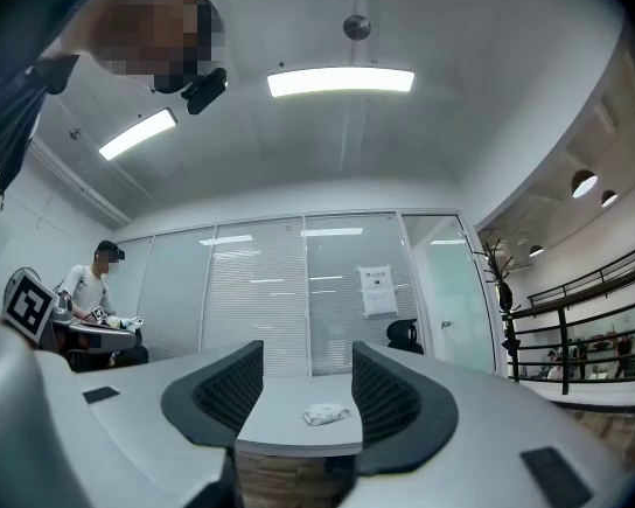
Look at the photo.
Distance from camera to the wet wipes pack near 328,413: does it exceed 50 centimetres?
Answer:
Yes
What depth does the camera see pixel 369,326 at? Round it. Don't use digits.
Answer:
One hundred fifty-one centimetres
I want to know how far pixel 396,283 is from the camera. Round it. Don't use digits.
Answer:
One hundred sixty-seven centimetres
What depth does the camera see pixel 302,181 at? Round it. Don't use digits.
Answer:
Two hundred twenty-one centimetres
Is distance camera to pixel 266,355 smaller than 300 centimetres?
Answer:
Yes
